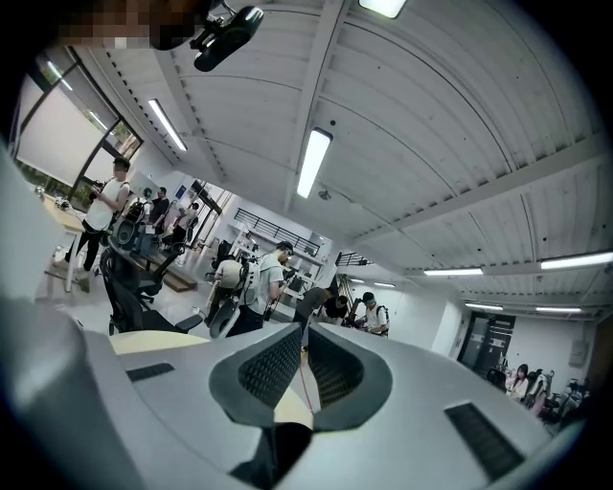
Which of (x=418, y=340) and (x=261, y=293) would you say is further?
(x=418, y=340)

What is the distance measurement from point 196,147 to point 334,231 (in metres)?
4.012

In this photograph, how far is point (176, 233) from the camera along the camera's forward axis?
13.493 ft

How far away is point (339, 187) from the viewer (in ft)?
7.427

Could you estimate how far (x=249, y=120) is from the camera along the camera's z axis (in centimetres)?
155.5

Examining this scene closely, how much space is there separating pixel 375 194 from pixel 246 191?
3183 millimetres

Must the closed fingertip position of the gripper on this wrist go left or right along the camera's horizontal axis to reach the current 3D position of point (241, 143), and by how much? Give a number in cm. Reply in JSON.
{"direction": "left", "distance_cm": 100.4}

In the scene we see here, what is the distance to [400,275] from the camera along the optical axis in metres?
3.958

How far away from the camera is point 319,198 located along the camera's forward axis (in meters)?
2.836

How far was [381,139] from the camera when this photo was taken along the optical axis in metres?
1.201

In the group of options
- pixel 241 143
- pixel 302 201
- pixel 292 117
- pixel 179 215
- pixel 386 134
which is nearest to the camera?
pixel 386 134

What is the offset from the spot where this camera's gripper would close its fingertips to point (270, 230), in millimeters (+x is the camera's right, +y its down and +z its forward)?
(-1195, -845, 5503)

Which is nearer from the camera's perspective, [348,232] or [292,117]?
[292,117]

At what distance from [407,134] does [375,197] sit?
3.690 ft

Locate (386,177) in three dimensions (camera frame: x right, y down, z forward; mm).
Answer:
(1111, -954, 1639)

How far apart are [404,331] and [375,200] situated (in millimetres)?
4456

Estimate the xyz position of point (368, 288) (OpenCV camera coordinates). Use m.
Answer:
(2.797, 1.597, 5.707)

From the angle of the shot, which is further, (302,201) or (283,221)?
(283,221)

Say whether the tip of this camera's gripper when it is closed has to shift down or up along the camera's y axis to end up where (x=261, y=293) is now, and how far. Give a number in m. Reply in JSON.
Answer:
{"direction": "down", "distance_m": 0.383}

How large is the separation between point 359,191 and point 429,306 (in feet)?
13.698

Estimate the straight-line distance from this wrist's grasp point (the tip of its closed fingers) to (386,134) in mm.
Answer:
1818

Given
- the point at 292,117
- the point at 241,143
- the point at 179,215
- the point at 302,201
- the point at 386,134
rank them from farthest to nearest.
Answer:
the point at 179,215 → the point at 302,201 → the point at 241,143 → the point at 292,117 → the point at 386,134

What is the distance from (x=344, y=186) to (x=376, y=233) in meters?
1.292

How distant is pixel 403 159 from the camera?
1.279 m

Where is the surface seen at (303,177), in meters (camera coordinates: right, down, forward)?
(0.023, -0.971, 1.824)

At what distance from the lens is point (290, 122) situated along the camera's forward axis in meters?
1.431

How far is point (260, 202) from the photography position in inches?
145.77
